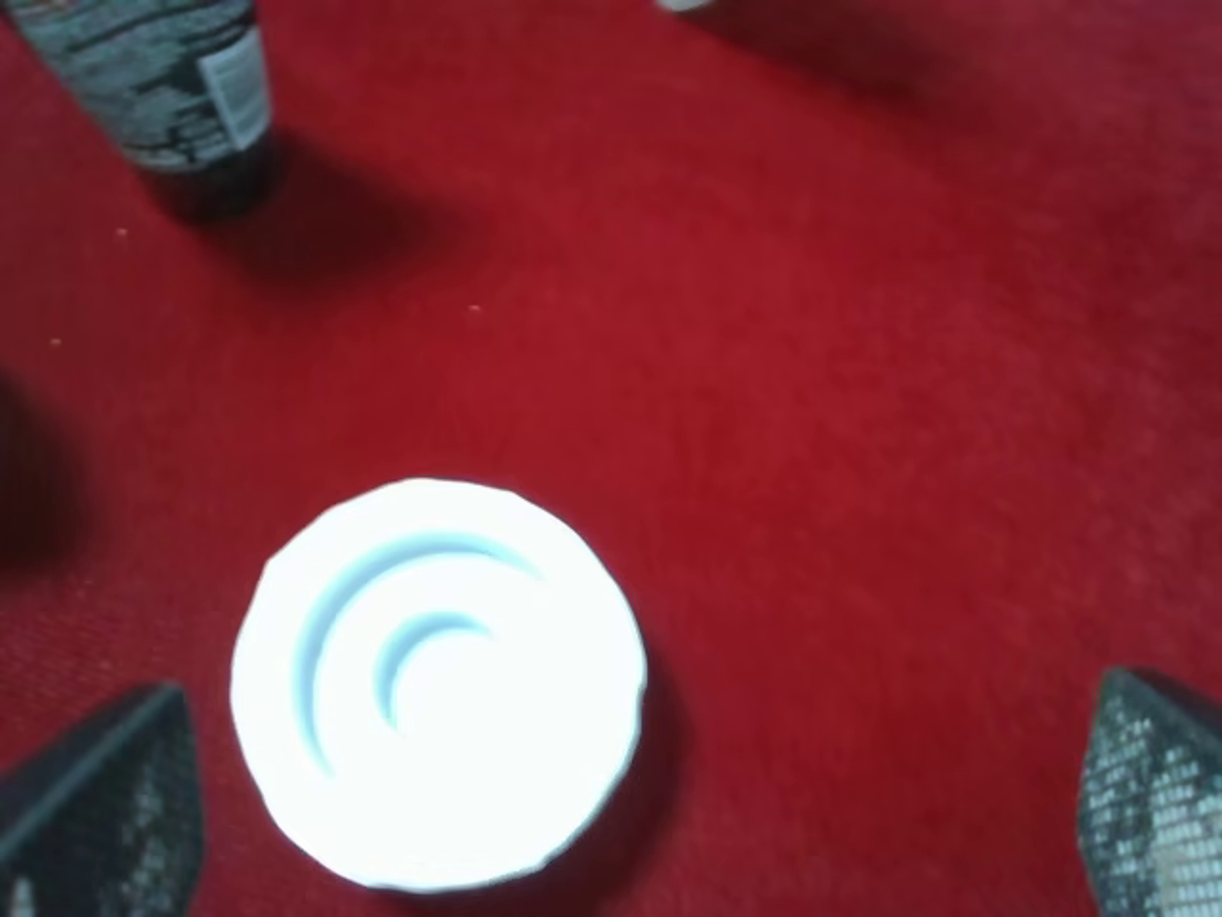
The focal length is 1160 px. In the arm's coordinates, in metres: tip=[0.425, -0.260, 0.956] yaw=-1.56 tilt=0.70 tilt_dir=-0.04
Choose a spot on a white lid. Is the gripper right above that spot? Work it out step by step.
White lid: pixel (440, 654)
Going straight down, the gripper lands at: (572, 797)
Error right in the picture ≈ -0.036 m
Error up in the picture ≈ 0.038 m
Picture right, in the arm's axes = (cos(yaw), sin(yaw)) = (cos(-1.56), sin(-1.56)) = (0.011, -1.000)
Picture up, in the arm's axes = (-sin(yaw), cos(yaw)) = (1.000, 0.011)
Move = error right × picture right + error up × picture up = -0.036 × (0.011, -1.000) + 0.038 × (1.000, 0.011) = (0.038, 0.036) m
Goal = tip + move = (0.425, -0.260) + (0.038, 0.036) = (0.463, -0.224) m
Length of the move = √(0.038² + 0.036²) = 0.052 m
Lined up (within 0.02 m)? 0.052 ≥ 0.02, so no
